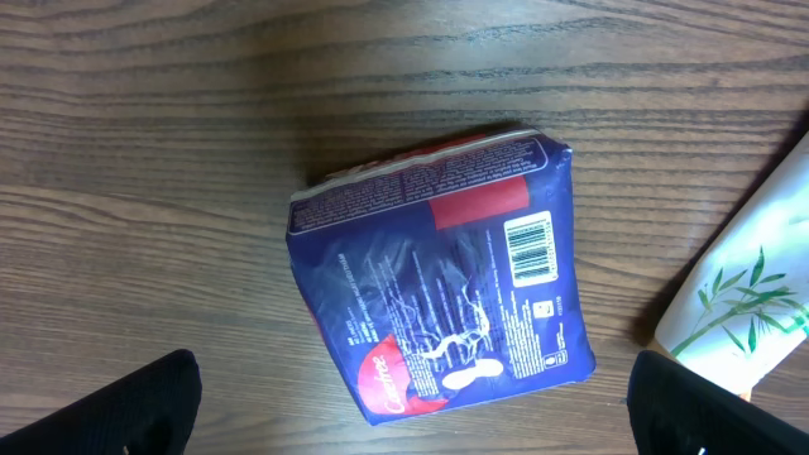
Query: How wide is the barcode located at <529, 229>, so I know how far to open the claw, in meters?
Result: 0.019 m.
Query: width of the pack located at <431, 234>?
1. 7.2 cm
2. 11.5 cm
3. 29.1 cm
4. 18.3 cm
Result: 2
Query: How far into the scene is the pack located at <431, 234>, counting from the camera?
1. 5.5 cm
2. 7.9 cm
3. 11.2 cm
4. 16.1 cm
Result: 4
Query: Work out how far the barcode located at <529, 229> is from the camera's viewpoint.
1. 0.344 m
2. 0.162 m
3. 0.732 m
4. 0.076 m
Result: 2
